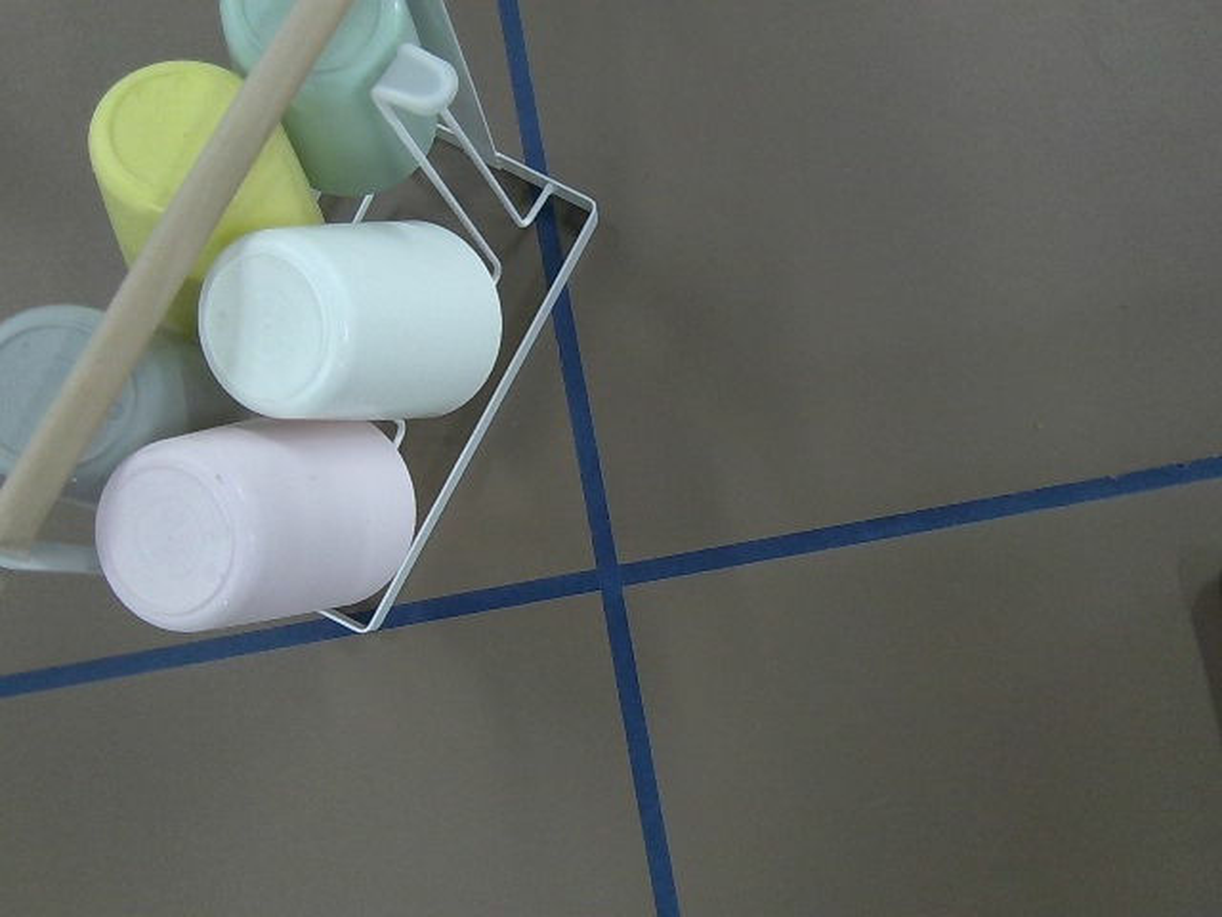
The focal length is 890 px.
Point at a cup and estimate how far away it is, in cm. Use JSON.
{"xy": [340, 319], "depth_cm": 26.4}
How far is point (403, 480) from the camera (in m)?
0.323
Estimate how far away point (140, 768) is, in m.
0.408
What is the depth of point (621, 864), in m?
0.393
